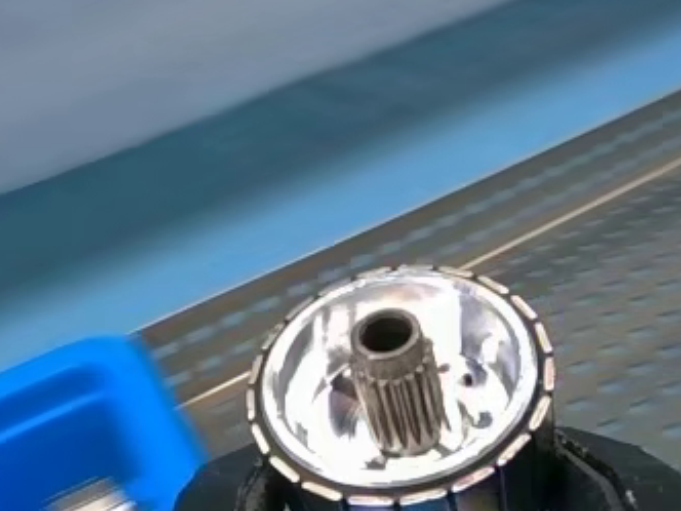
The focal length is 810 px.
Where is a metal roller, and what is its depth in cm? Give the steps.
Pixel: (401, 395)
Edges: (247, 412), (533, 439)
Size in pixels = √((533 − 247)² + (439 − 412)²) = 287 px
Physical size ≈ 3.3 cm
Depth = focal length × physical size ÷ size in pixels = 810 × 3.3 ÷ 287 = 9.3 cm
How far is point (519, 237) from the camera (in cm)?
37.9
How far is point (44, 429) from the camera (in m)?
0.259
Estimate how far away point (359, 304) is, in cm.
10.3
